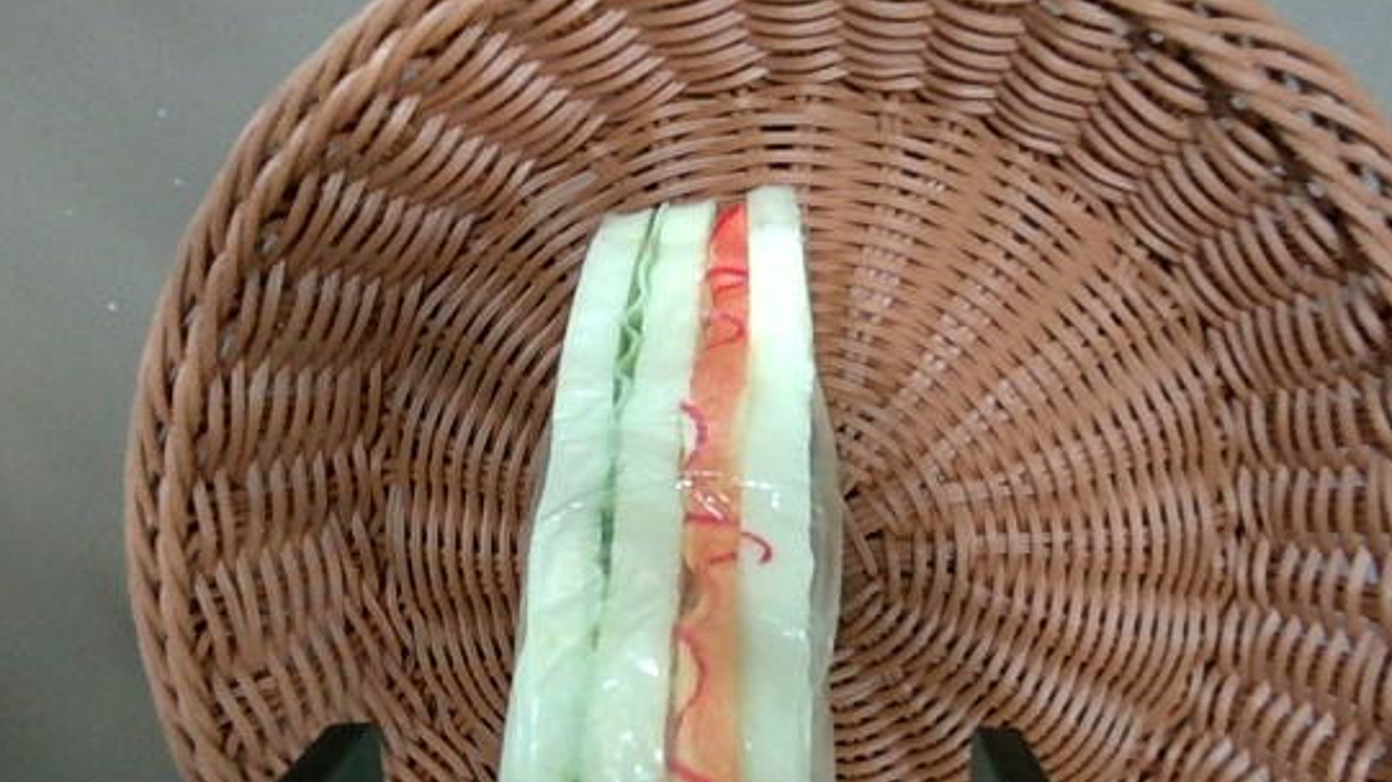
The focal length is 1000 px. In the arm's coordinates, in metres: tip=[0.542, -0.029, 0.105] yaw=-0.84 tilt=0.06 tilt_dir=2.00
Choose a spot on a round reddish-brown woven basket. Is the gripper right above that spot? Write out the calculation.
Round reddish-brown woven basket: at (1159, 371)
Where the gripper would land: (684, 741)
Gap right in the picture ≈ 0.105 m
Gap up in the picture ≈ 0.052 m
Picture right, in the arm's axes = (cos(yaw), sin(yaw)) = (cos(-0.84), sin(-0.84)) = (0.667, -0.745)
Picture up, in the arm's axes = (-sin(yaw), cos(yaw)) = (0.745, 0.667)
Move = gap right * picture right + gap up * picture up = 0.105 * (0.667, -0.745) + 0.052 * (0.745, 0.667) = (0.109, -0.044) m
New position = tip + move = (0.542, -0.029) + (0.109, -0.044) = (0.651, -0.073) m
Length of the move = sqrt(0.109^2 + (-0.044)^2) = 0.118 m
Lined up (within 0.02 m)? 0.118 >= 0.02, so no
